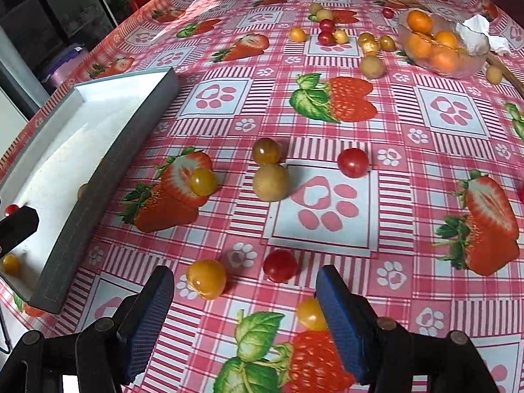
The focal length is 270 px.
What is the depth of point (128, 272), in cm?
18.8
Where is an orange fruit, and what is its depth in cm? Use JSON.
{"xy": [420, 22], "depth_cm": 22.0}
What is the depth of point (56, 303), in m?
0.177
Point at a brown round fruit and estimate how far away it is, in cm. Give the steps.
Position in the image: (271, 180)
Edge pixels: (271, 163), (271, 201)
Apparent size = 201 - 163 = 38 px
True size ≈ 2.5 cm
Distance from the camera = focal length · true size / apparent size = 270 · 2.5 / 38 = 17.8 cm
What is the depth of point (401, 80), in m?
0.232
